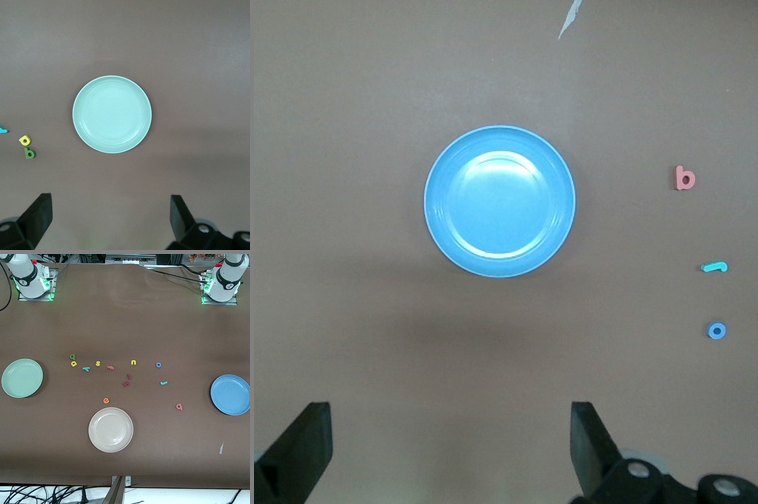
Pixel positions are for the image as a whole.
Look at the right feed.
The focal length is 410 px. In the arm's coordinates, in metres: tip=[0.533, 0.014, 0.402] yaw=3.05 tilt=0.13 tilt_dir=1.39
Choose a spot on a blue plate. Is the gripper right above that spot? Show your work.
Blue plate: at (498, 202)
Spot straight below the gripper: (472, 239)
Error right in the picture ≈ 0.036 m
Error up in the picture ≈ 0.049 m
Picture right, in the arm's axes = (cos(yaw), sin(yaw)) = (cos(3.05), sin(3.05)) = (-0.996, 0.091)
Picture up, in the arm's axes = (-sin(yaw), cos(yaw)) = (-0.091, -0.996)
Move = error right * picture right + error up * picture up = 0.036 * (-0.996, 0.091) + 0.049 * (-0.091, -0.996) = (-0.040, -0.046) m
Goal = tip + move = (0.533, 0.014) + (-0.040, -0.046) = (0.493, -0.032) m
Distance to move = sqrt((-0.040)^2 + (-0.046)^2) = 0.061 m
Lined up (within 0.02 m)? 0.061 >= 0.02, so no
